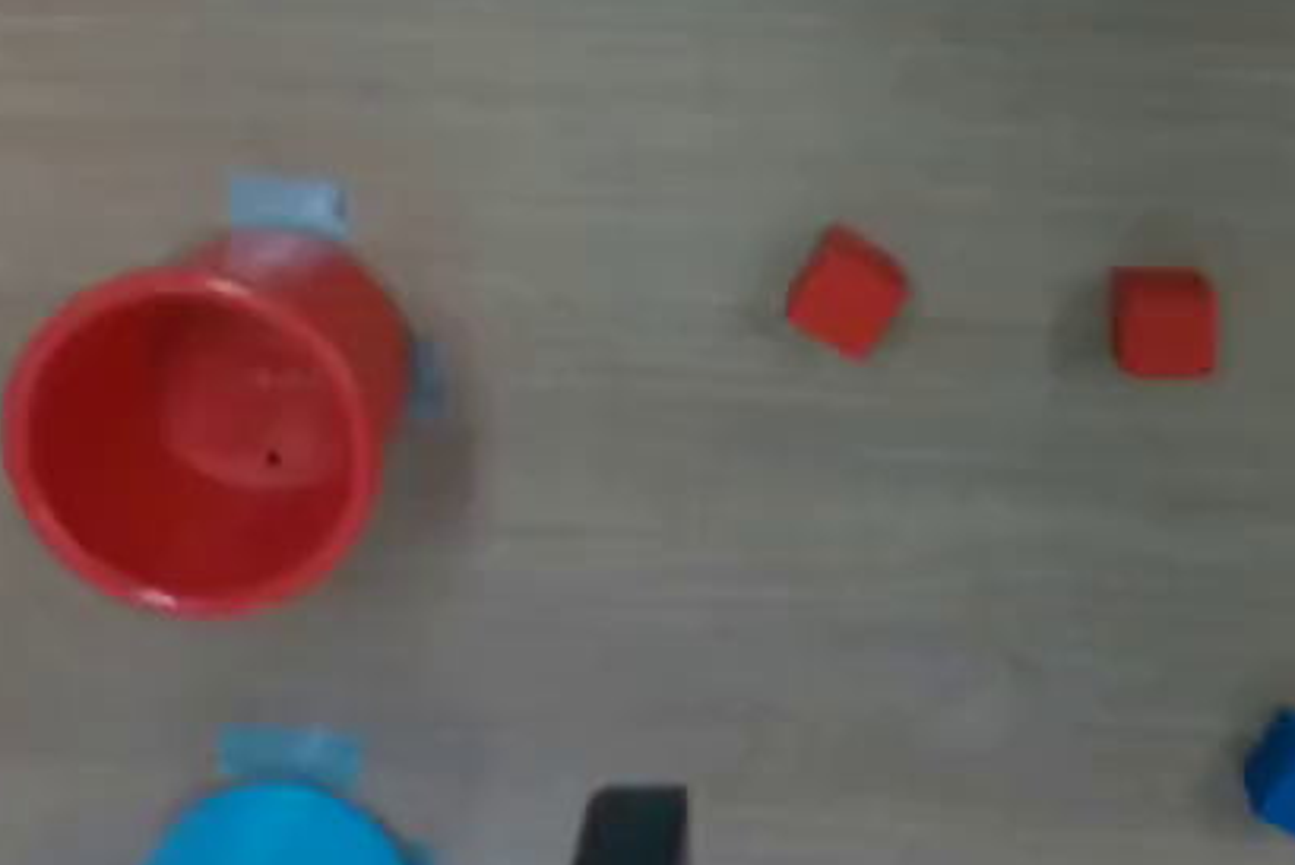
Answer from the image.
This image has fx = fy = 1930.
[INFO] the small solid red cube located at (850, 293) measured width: 1.1in
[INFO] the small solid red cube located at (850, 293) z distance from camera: 21.0in
